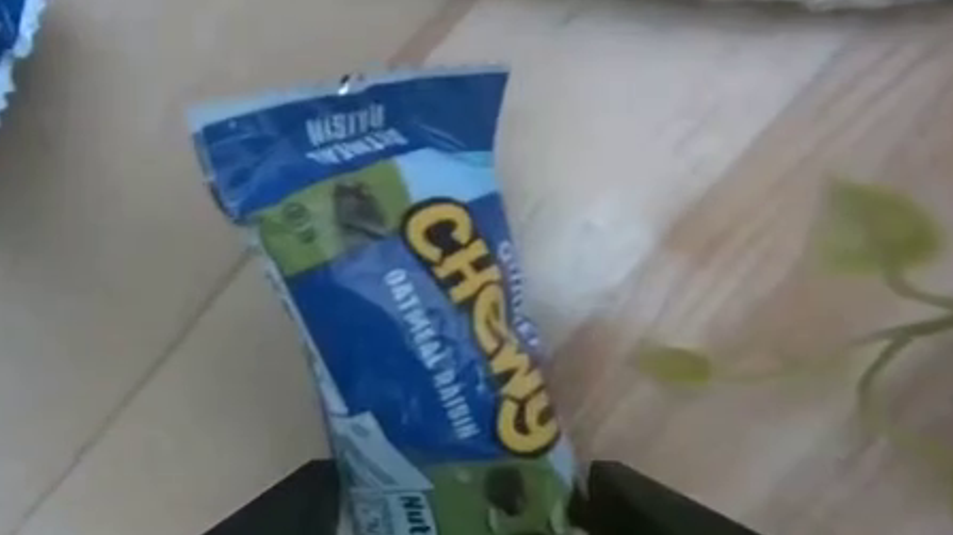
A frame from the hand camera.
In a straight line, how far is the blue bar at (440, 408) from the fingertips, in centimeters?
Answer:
2.6 cm
